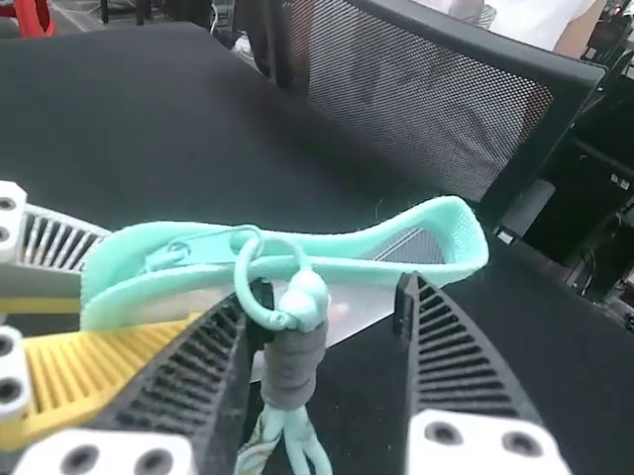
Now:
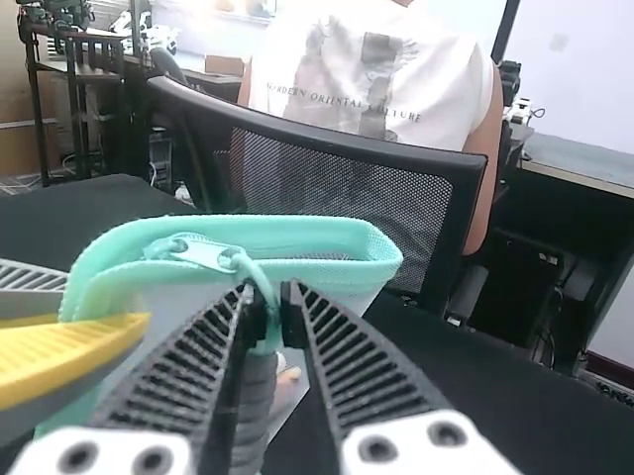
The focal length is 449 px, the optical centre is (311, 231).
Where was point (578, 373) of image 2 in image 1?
[610, 300]
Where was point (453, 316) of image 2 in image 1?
[506, 231]
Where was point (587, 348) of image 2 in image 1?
[628, 279]
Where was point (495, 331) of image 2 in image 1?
[538, 244]
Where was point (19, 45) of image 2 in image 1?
out of view
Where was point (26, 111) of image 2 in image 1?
out of view
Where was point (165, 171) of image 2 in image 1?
[227, 17]
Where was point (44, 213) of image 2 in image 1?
[105, 55]
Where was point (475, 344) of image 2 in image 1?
[529, 273]
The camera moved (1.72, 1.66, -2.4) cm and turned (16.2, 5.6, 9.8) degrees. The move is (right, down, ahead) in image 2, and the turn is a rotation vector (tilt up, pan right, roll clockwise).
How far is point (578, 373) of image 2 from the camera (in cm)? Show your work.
In image 1: (610, 300)
Lens distortion: small
With the camera's turn undone = (610, 300) rotated by (-16.2, -5.6, -9.8) degrees = (586, 379)
Parallax in x = 586 − 578 = 8 px, too small to triangulate
Depth by eye ≈ 174.9 cm
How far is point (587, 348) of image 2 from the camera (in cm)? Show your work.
In image 1: (628, 279)
Lens distortion: small
With the camera's turn undone = (628, 279) rotated by (-16.2, -5.6, -9.8) degrees = (595, 354)
Parallax in x = 595 − 587 = 8 px, too small to triangulate
Depth by eye ≈ 184.1 cm
